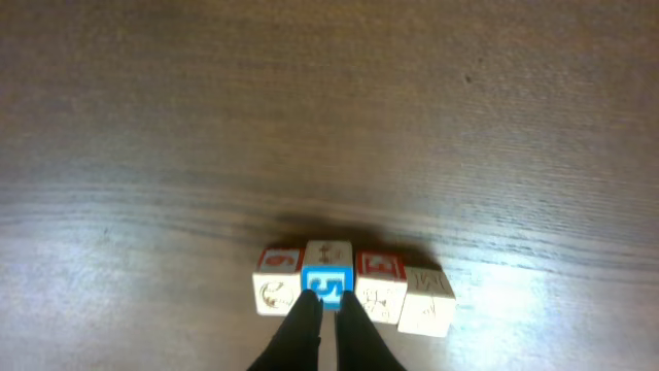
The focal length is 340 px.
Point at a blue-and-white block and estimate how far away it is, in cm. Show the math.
Position in the image: (327, 276)
Opposite edges: (327, 241), (327, 308)
Size in pixels = 308 - 241 = 67 px
True size ≈ 4.1 cm
Distance from the camera = focal length * true size / size in pixels = 340 * 4.1 / 67 = 20.8 cm
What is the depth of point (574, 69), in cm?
18.0
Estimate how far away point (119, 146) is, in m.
0.209
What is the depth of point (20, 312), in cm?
25.9
